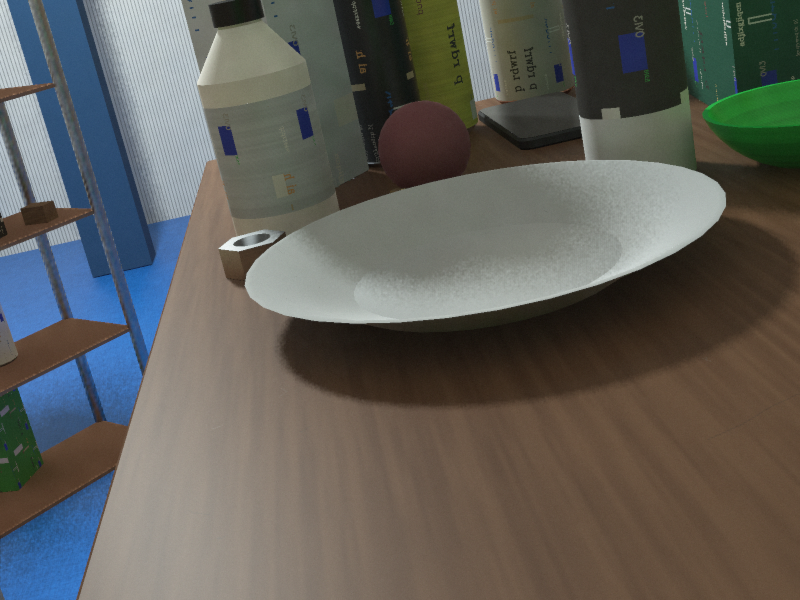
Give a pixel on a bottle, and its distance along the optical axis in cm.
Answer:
(264, 124), 62.0 cm

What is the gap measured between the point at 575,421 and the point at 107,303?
262.9 cm

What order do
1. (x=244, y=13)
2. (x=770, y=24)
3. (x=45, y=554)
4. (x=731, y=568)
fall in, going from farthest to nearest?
(x=45, y=554) > (x=770, y=24) > (x=244, y=13) > (x=731, y=568)

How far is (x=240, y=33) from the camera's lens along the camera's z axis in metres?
0.62

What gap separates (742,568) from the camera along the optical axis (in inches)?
10.44

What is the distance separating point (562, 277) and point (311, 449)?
154 mm

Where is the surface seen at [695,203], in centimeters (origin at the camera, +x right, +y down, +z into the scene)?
(13.1, -4.3, 48.5)

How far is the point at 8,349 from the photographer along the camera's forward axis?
1828 mm

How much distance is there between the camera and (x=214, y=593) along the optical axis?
30.2 cm

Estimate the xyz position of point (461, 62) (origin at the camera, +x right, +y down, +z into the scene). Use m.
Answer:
(0.045, -0.175, 0.804)

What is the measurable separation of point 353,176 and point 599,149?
0.21 m

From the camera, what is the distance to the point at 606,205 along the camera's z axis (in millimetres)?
542

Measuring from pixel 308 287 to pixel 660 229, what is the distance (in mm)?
162

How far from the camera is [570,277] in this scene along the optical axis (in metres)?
0.47

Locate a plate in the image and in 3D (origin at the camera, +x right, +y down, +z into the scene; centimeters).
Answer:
[486,245], at (4.3, -2.7, 53.8)

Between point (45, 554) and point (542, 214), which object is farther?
point (45, 554)

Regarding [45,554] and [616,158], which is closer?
[616,158]

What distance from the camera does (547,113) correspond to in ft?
2.61

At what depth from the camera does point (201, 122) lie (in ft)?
11.66
